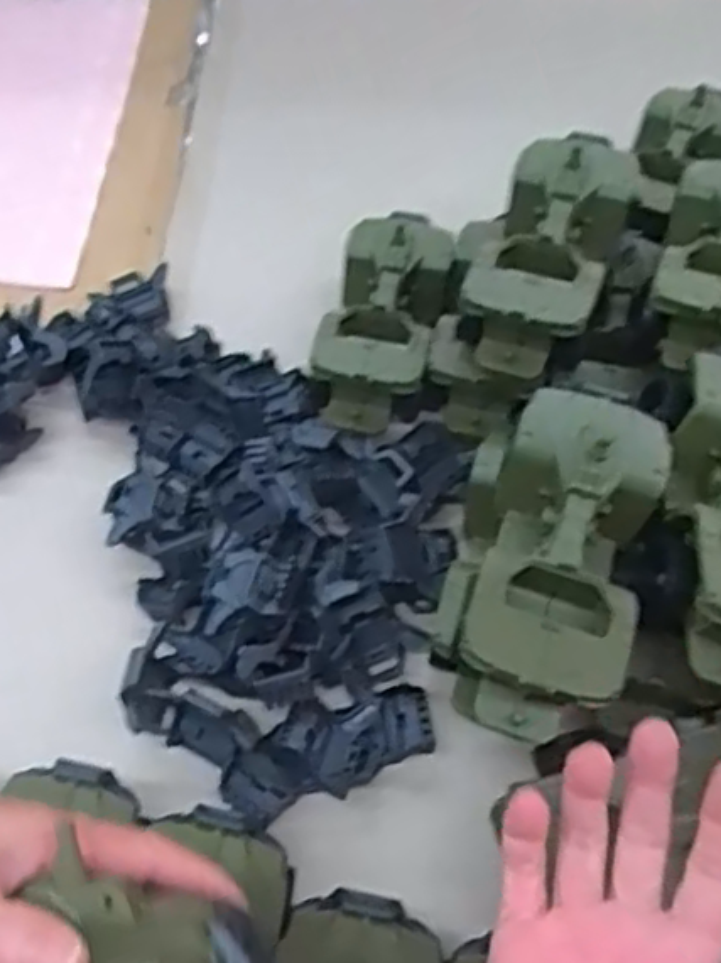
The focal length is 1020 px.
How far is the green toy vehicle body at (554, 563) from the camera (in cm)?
53.8
